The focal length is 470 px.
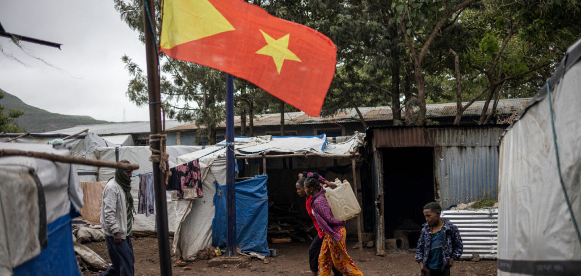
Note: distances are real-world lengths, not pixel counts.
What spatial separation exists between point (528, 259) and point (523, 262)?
82mm

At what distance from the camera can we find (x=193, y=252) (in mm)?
10812

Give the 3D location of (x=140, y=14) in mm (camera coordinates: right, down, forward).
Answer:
(-5935, -4891, 18484)

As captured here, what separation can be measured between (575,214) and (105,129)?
31.4 metres

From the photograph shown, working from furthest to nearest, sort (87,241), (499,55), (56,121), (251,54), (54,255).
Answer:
(56,121) > (499,55) > (87,241) > (251,54) > (54,255)

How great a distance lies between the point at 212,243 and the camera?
1119 cm

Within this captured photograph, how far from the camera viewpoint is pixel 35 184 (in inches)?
103

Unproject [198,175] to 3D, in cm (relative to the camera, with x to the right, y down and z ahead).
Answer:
(-215, 88, 1082)

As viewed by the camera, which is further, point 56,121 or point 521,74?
point 56,121

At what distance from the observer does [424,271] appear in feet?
17.4

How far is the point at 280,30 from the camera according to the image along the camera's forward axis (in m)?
5.04

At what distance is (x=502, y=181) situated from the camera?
11.7 ft

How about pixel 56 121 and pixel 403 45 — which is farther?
pixel 56 121

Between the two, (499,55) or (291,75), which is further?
(499,55)

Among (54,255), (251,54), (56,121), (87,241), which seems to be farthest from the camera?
(56,121)

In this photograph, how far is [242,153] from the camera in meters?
12.5

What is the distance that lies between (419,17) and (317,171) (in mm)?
5849

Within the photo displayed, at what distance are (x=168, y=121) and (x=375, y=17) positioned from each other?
21.4 meters

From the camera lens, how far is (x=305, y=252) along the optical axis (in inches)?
475

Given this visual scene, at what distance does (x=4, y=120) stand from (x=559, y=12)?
25456 mm

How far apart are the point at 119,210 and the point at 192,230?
486 centimetres

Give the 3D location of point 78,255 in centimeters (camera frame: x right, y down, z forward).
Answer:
(-423, 235, 930)

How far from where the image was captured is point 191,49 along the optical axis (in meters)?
4.52
